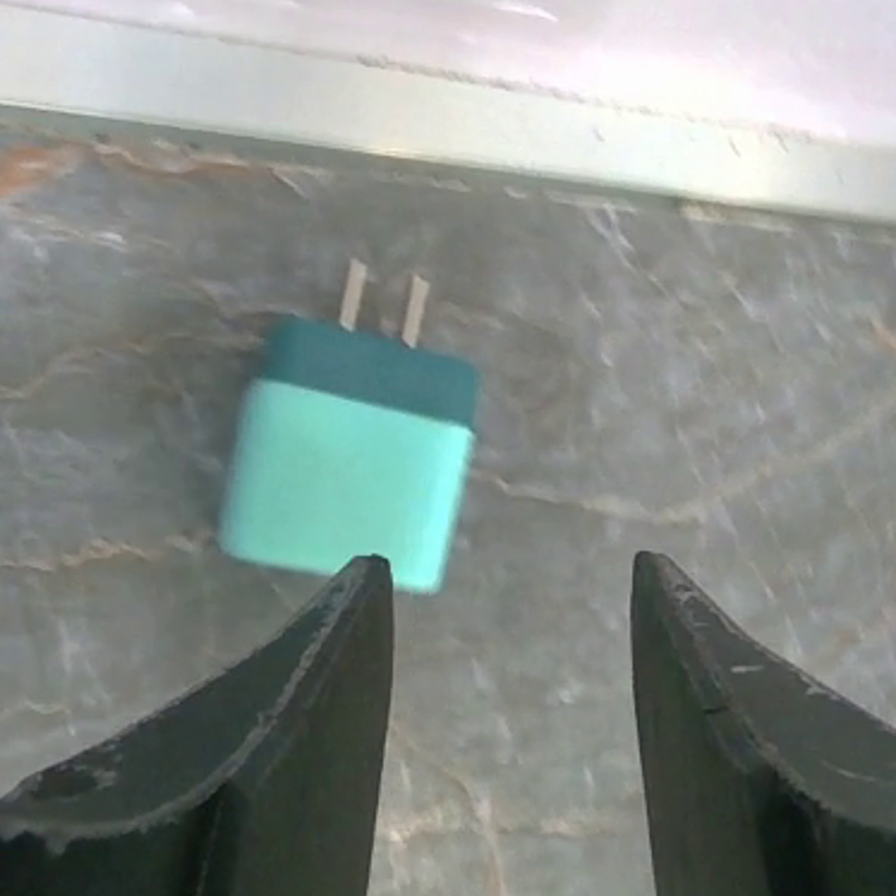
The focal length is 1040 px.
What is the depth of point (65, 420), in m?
0.194
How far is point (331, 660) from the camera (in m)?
0.102
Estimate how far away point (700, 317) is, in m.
0.250
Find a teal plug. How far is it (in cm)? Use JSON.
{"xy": [360, 401], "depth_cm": 18.9}
